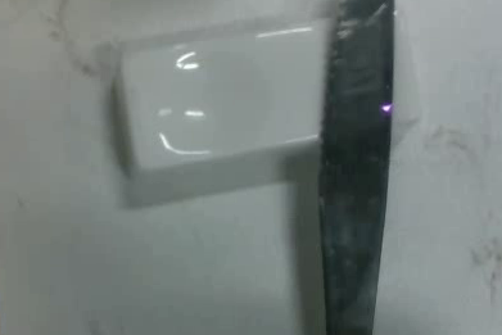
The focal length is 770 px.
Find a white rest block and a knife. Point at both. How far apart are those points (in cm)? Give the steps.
White rest block: at (220, 109), depth ≈ 18.7 cm
Knife: at (360, 64), depth ≈ 19.0 cm
Gap in the image plane ≈ 3.6 cm
Depth gap = 19.0 − 18.7 = 0.3 cm
Distance = √(gap in the image plane² + depth gap²) = √(3.6² + 0.3²) = 3.6 cm
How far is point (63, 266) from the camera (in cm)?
20.0
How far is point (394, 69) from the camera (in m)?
0.195
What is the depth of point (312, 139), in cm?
19.0
